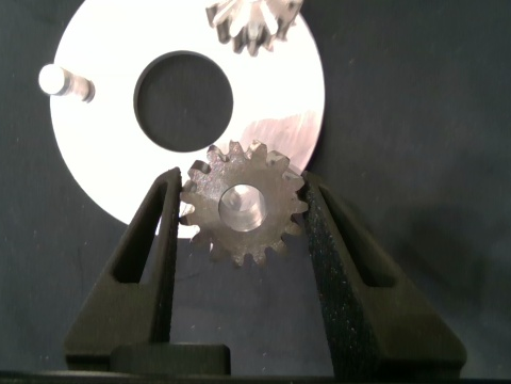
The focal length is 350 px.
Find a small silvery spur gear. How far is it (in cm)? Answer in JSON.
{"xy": [241, 188], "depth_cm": 11.8}
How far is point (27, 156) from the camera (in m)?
0.187
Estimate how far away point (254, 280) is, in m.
0.188
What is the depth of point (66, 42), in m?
0.170
